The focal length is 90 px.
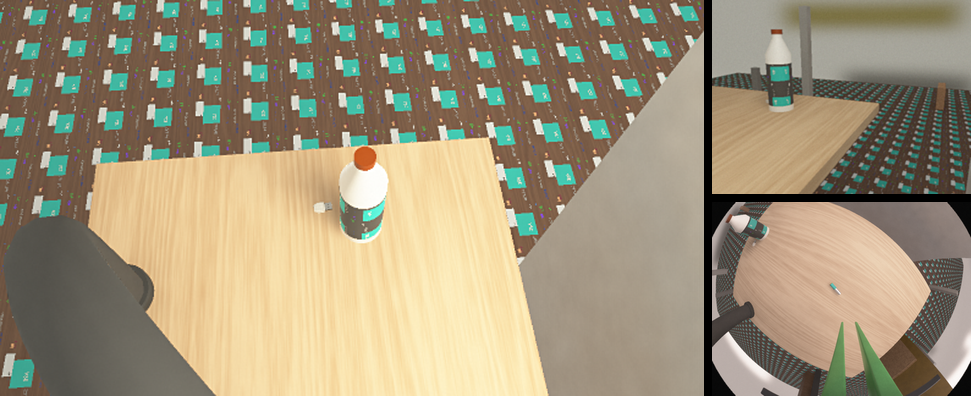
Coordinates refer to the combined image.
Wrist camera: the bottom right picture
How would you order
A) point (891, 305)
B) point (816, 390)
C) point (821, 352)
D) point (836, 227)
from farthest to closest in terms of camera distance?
1. point (816, 390)
2. point (821, 352)
3. point (891, 305)
4. point (836, 227)

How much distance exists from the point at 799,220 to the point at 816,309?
350 millimetres

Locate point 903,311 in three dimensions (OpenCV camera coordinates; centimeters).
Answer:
(26.1, 5.2, 31.0)

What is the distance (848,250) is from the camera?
0.26 m

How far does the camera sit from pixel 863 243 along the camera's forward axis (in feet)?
0.82

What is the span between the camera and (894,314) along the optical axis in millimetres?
311

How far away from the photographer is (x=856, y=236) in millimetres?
242

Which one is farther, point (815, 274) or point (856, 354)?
point (856, 354)

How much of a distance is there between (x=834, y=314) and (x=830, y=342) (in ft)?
0.43

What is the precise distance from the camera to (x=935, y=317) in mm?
1359

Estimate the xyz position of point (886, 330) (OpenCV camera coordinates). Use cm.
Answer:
(19.1, 13.4, 32.8)

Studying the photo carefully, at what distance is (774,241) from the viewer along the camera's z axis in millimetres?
229

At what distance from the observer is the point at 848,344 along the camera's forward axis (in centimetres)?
33.7

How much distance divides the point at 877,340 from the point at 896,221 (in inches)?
26.53

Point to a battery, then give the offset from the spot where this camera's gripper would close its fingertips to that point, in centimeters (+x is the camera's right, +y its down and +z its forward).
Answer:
(835, 288), offset (-3.1, -6.8, 13.9)

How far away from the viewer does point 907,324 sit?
32.6 cm

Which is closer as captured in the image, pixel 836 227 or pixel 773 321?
pixel 836 227

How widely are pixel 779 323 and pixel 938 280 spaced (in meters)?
2.69
